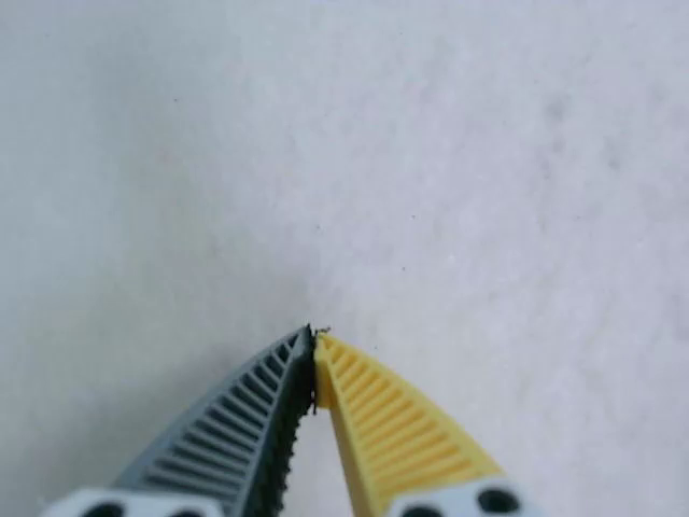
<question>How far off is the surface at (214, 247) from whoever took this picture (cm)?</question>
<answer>16.3 cm</answer>
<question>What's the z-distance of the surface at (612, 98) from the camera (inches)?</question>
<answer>6.8 in</answer>
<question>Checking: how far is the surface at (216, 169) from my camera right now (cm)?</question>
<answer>17.1 cm</answer>
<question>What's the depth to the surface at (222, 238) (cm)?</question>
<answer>16.4 cm</answer>
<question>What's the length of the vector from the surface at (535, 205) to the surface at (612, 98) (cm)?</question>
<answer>5.1 cm</answer>
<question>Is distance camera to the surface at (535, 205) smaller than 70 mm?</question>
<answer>nope</answer>
